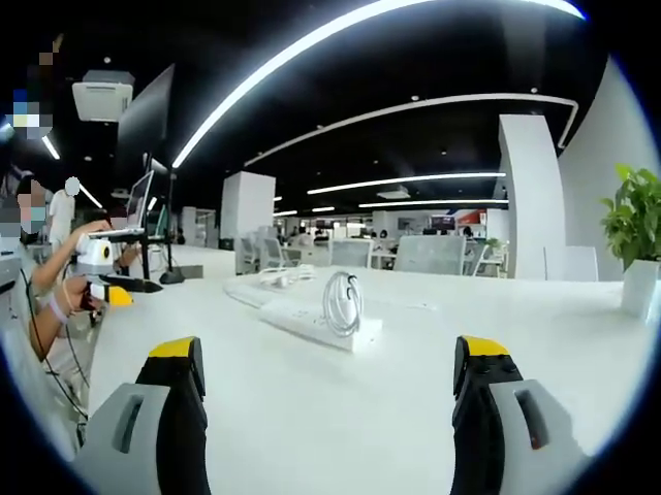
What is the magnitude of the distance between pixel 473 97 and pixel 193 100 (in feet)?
11.63

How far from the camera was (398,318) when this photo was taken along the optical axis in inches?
15.28

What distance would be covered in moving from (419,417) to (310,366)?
0.14 metres

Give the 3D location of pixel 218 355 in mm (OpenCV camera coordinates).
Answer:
(-137, 136, 220)

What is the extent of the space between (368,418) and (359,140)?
3730 mm

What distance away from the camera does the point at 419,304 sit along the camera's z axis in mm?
469

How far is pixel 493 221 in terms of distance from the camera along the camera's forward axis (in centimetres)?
345.8

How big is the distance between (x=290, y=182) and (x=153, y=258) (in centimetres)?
406.5

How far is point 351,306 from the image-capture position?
235mm

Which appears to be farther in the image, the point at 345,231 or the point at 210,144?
the point at 345,231

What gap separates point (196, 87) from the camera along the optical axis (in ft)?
6.03

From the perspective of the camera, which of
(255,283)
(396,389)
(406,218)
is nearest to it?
(396,389)

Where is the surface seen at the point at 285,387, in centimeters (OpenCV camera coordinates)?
(-4.3, 13.8, 17.8)

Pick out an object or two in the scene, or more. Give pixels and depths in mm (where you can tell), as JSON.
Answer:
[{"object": "worktop", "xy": [331, 432], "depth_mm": 120}, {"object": "power strip", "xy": [310, 325], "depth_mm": 299}, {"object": "coiled white cord", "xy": [343, 301]}]

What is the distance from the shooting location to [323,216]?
4.84 meters

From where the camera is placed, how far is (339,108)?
2.52 meters

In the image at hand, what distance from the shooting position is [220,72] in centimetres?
169.3

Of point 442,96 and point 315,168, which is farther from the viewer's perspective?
point 315,168
